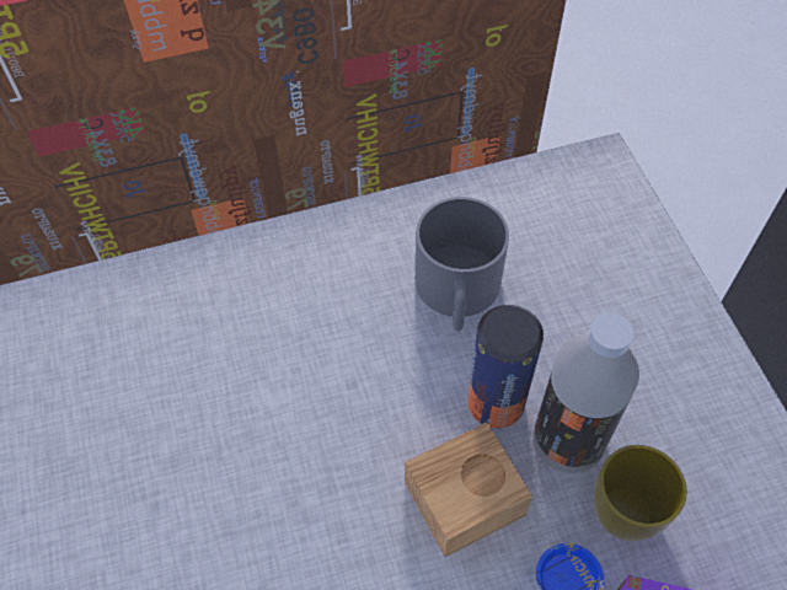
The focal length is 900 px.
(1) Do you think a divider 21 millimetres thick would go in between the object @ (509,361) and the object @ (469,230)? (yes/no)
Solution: Yes
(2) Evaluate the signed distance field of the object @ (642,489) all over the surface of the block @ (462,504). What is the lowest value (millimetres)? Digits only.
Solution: 51
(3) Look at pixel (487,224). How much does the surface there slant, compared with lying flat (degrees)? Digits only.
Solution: 90
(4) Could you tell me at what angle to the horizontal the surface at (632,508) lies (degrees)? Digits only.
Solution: 0
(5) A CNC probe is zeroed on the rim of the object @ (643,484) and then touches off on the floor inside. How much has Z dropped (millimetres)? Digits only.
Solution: 67
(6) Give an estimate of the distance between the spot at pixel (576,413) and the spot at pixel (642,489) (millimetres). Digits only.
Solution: 129
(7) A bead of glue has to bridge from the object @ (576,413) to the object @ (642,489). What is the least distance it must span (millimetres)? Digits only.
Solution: 14
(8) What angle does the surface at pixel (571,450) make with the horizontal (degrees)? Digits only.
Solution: 90
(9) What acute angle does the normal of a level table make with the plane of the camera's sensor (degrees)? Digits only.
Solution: 58
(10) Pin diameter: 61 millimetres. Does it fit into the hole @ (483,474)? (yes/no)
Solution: No
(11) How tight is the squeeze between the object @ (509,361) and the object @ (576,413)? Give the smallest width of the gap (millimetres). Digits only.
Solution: 14
